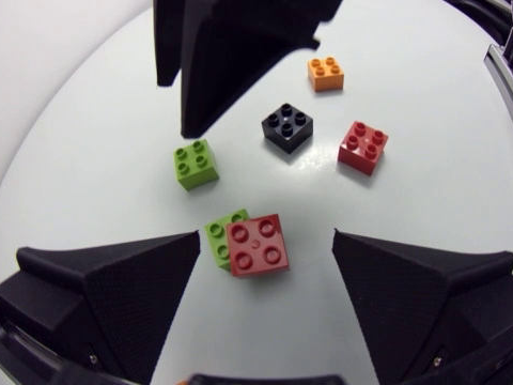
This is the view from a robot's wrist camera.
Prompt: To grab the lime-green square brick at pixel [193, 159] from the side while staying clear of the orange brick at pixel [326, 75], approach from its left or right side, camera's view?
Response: left

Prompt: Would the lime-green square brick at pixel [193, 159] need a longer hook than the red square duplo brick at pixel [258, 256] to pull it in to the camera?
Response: yes

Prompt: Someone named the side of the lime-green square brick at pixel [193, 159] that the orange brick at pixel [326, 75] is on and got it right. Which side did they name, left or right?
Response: right

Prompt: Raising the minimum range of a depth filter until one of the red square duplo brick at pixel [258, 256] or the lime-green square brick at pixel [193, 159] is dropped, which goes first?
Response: the red square duplo brick

